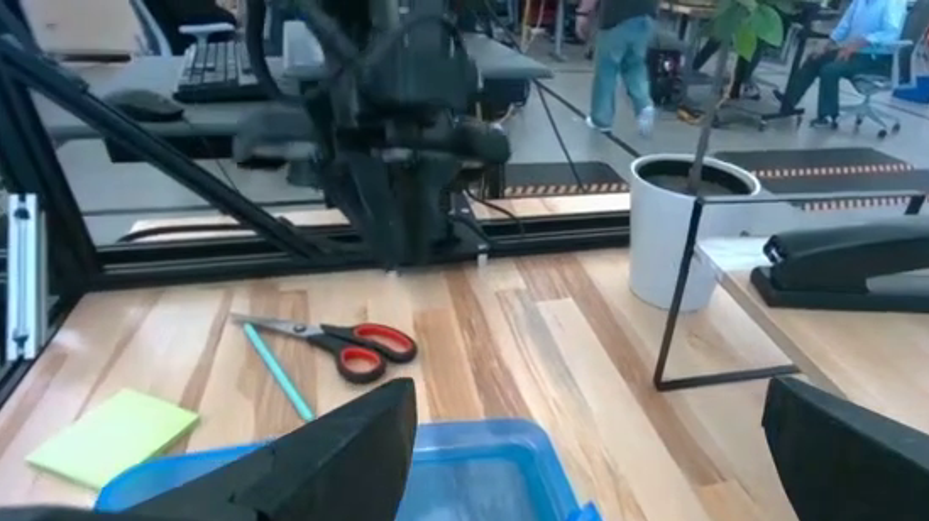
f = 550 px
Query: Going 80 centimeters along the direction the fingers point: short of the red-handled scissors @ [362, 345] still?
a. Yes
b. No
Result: b. No
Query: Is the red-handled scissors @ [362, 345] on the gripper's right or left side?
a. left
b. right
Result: a. left
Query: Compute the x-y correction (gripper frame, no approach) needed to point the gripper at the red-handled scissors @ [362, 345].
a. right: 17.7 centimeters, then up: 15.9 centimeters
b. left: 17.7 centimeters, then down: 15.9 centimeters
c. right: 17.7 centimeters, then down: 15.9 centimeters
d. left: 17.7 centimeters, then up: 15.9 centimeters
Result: b. left: 17.7 centimeters, then down: 15.9 centimeters
